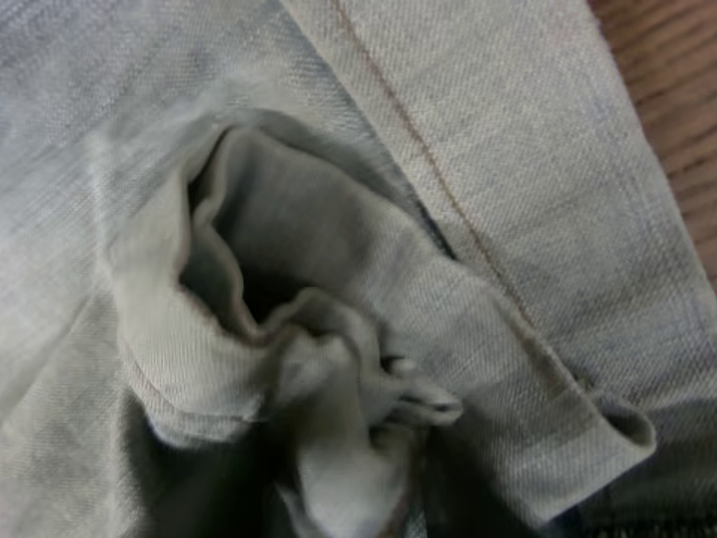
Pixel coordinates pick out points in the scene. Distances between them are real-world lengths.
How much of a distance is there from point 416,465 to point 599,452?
0.110ft

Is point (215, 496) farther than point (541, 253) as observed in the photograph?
No

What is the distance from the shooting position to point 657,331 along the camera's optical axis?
3.36 inches

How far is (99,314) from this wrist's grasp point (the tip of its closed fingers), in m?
0.064

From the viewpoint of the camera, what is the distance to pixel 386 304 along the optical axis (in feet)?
0.292

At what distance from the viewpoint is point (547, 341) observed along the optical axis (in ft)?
0.291

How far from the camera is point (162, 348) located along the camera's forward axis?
3.14 inches

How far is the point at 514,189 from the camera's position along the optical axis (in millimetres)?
83

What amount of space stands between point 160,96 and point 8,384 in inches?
3.52

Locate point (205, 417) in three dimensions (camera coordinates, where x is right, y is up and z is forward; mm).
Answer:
(-25, -25, 79)

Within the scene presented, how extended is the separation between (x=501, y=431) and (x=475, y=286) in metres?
0.028

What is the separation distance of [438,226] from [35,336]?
10.2 cm

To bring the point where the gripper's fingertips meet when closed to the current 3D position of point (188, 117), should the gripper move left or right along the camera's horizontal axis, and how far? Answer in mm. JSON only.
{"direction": "left", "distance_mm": 30}

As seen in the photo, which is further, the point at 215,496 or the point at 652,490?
the point at 652,490

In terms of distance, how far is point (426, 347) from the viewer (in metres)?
0.089

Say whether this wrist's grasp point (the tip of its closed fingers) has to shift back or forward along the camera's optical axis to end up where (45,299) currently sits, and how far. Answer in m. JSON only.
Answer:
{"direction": "forward", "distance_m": 0.018}

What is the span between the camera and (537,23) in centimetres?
7.4

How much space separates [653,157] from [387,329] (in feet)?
0.172

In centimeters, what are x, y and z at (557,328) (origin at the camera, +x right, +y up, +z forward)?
(3.6, -1.1, 8.8)

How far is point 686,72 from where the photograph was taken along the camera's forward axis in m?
0.075

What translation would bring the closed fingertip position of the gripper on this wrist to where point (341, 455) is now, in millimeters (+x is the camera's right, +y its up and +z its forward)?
(-1, 3, -12)

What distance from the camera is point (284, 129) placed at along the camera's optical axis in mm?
88

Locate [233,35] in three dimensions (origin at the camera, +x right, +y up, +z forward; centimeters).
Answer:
(-2.2, 4.0, 8.3)

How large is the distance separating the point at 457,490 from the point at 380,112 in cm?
6.1

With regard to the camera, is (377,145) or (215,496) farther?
(377,145)
